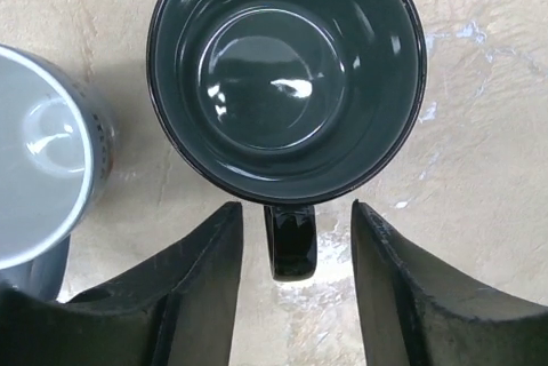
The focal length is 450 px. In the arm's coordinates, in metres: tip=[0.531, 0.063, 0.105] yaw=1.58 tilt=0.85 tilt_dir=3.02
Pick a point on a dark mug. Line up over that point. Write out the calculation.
Dark mug: at (315, 2)
Spot straight below the gripper: (296, 212)
Offset right in the picture ≈ 0.011 m
Offset up in the picture ≈ 0.075 m
Picture right, in the arm's axes = (cos(yaw), sin(yaw)) = (cos(1.58), sin(1.58)) = (-0.009, 1.000)
Picture up, in the arm's axes = (-sin(yaw), cos(yaw)) = (-1.000, -0.009)
Move = offset right × picture right + offset up × picture up = 0.011 × (-0.009, 1.000) + 0.075 × (-1.000, -0.009) = (-0.075, 0.010) m
New position = tip + move = (0.531, 0.063) + (-0.075, 0.010) = (0.456, 0.073) m
Distance to move = √((-0.075)² + 0.010²) = 0.076 m
Lined up already (within 0.02 m)? 0.076 ≥ 0.02, so no
